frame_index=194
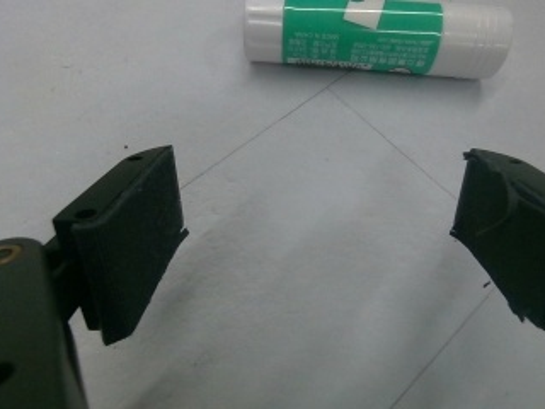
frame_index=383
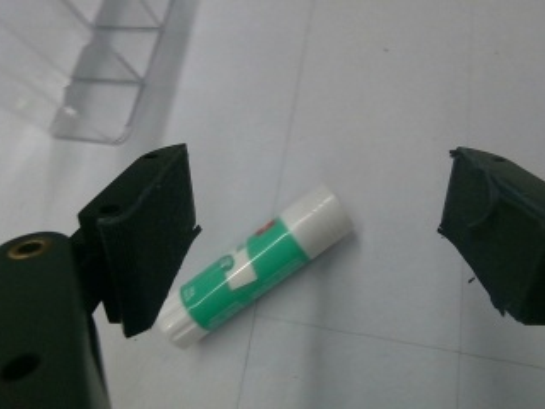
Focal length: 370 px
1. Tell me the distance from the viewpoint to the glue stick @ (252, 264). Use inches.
About 6.3 inches.
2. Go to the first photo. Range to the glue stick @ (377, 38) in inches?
About 5.1 inches.
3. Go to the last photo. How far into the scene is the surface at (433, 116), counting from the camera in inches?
About 7.3 inches.
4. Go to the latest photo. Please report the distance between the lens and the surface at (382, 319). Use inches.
About 6.5 inches.
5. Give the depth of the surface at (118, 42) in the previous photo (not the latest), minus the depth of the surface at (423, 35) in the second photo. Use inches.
-1.7 inches.
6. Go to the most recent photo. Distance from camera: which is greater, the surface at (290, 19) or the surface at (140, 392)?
The surface at (290, 19).
